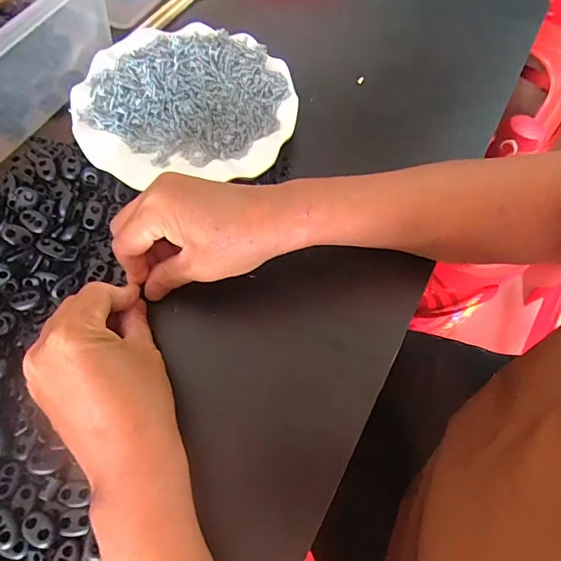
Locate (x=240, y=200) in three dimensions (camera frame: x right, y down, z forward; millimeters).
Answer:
(-25, -50, 289)

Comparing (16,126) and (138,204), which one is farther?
(16,126)

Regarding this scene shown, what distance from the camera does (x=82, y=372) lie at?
24.0cm

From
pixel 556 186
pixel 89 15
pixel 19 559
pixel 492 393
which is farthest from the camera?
pixel 89 15

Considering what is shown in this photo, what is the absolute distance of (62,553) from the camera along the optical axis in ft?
0.849

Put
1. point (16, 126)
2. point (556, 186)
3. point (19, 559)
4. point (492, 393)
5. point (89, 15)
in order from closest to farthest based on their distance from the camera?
1. point (19, 559)
2. point (556, 186)
3. point (492, 393)
4. point (16, 126)
5. point (89, 15)

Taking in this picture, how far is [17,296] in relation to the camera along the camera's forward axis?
0.319m

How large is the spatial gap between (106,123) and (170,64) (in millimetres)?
77

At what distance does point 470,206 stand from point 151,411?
0.775 feet

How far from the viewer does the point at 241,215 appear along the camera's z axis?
0.285 m

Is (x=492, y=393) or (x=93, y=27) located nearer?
(x=492, y=393)

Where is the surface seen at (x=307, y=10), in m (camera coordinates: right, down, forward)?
(0.034, -0.336, 0.574)

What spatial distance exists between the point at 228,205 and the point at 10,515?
0.218 m

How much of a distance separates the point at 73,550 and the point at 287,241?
0.216 meters

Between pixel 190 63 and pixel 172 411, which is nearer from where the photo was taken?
pixel 172 411

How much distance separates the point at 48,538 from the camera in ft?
0.842

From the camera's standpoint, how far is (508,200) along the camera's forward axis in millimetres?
305

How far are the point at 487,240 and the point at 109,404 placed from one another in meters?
0.260

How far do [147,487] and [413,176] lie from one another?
252 millimetres

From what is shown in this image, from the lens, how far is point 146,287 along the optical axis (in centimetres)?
32.4

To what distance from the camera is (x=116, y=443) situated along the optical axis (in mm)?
234

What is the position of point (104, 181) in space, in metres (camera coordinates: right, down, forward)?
(-0.138, -0.078, 0.362)

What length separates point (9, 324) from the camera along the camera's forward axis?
0.308 meters
